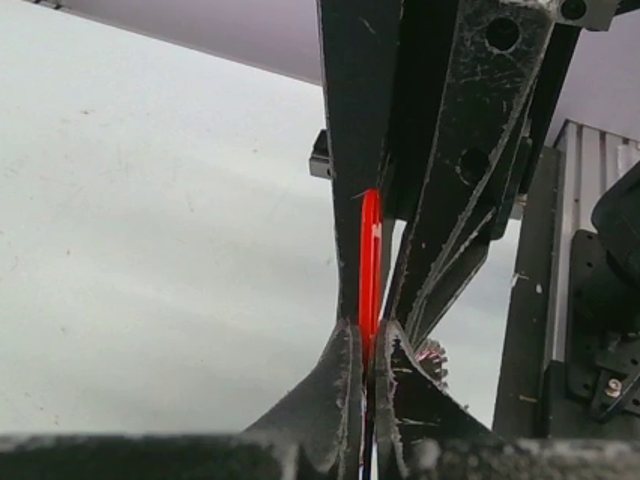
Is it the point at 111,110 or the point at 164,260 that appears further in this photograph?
the point at 111,110

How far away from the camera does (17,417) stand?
0.401m

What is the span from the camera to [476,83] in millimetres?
143

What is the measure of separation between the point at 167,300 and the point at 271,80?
35.7 centimetres

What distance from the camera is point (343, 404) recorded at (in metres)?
0.091

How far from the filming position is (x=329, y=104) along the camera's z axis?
15.8 cm

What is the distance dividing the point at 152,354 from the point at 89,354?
0.143 feet

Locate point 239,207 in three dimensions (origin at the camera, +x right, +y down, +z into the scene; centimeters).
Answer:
(-7.5, -3.0, 56.5)

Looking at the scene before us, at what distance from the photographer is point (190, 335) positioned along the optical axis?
45.7cm

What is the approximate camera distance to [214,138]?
2.091 ft

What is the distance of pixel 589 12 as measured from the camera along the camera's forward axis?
14.5cm

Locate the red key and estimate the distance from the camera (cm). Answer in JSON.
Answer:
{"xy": [368, 267], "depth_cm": 14.3}

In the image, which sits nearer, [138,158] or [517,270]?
[517,270]

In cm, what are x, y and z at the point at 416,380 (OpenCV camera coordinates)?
(1.7, 2.5, 10.1)

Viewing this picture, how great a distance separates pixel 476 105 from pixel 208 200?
0.446 metres

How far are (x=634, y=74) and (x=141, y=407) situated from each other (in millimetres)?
647

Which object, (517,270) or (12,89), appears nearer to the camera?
(517,270)

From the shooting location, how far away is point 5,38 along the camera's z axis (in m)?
0.736
